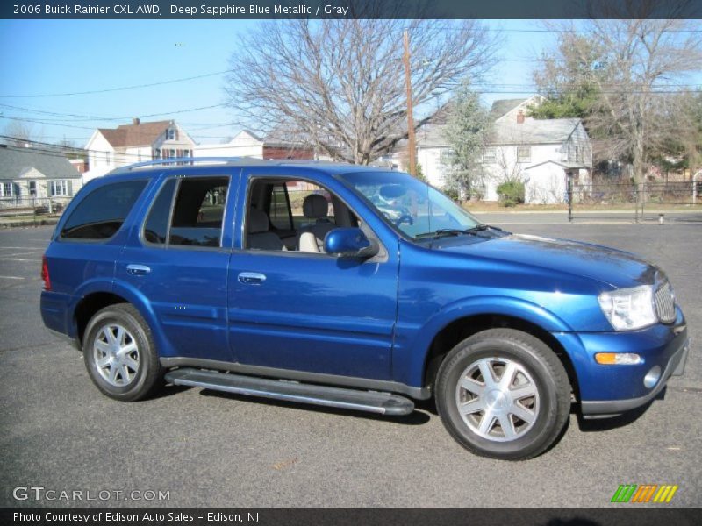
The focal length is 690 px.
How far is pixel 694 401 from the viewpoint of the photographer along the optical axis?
203 inches

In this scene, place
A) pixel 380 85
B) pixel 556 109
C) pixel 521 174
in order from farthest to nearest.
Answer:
pixel 556 109, pixel 521 174, pixel 380 85

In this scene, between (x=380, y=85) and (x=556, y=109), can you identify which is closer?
(x=380, y=85)

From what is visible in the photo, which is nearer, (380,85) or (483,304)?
(483,304)

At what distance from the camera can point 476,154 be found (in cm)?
5097

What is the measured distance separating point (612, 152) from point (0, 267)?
42880 mm

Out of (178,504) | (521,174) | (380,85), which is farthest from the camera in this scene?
(521,174)

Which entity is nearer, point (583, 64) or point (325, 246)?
point (325, 246)

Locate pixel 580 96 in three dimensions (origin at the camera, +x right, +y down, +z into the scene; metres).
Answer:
(20.64, -14.96, 61.62)

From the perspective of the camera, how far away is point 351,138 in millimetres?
44594

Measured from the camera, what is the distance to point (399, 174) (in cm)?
568

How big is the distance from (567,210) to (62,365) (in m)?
36.6

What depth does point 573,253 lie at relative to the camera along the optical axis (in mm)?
4645

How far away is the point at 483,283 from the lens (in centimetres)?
417

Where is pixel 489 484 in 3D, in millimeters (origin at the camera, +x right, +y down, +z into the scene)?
(781, 1252, 3873)

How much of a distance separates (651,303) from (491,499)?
60.8 inches

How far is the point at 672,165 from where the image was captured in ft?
191

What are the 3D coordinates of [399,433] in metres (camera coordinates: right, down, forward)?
(0.33, 1.17, 4.71)

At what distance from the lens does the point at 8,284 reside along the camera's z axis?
13.0 meters

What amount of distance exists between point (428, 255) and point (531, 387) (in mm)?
1021

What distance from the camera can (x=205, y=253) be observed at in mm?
5086

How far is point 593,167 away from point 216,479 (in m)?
58.1

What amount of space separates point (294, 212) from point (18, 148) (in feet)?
209
